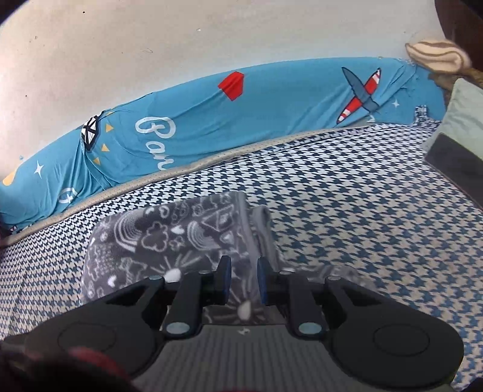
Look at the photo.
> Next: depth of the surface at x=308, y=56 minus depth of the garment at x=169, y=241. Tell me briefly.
228 millimetres farther.
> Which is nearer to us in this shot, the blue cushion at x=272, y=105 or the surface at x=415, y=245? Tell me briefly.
Looks like the surface at x=415, y=245.
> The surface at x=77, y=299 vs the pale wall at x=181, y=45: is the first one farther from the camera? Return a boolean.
False
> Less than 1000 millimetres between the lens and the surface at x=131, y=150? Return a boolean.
True
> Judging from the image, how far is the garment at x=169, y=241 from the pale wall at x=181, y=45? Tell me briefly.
Approximately 457 millimetres.
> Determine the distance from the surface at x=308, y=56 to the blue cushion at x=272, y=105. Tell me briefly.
It's about 204 millimetres.
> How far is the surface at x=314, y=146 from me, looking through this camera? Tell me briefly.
Its depth is about 427 millimetres.
